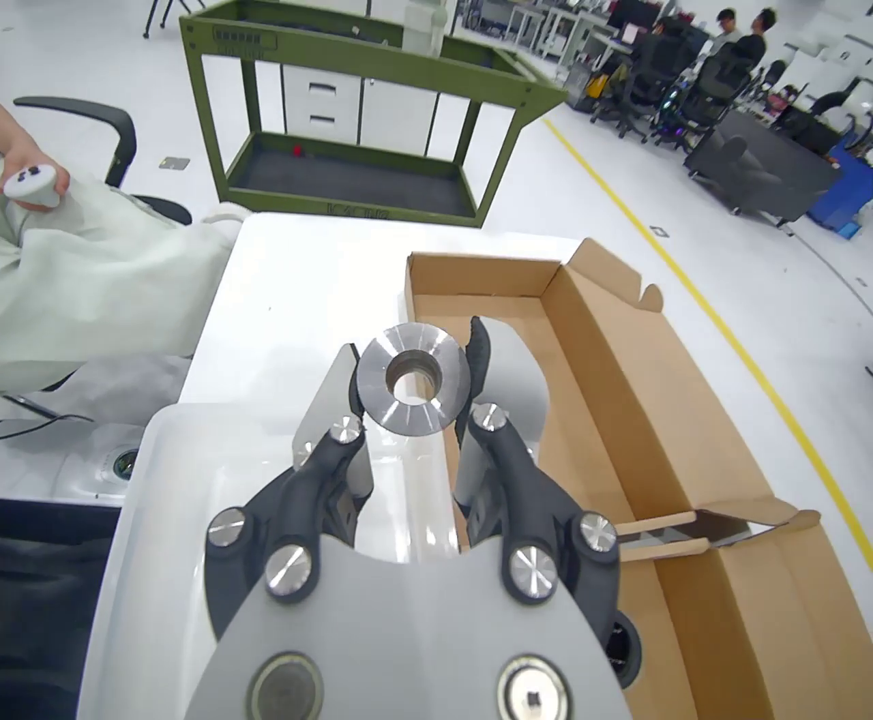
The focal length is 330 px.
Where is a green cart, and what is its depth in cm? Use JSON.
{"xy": [280, 173], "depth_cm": 89.3}
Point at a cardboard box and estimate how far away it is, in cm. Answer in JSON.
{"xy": [753, 628], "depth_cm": 22.0}
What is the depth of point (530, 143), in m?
2.50
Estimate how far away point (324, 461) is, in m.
0.08
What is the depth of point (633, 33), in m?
2.86
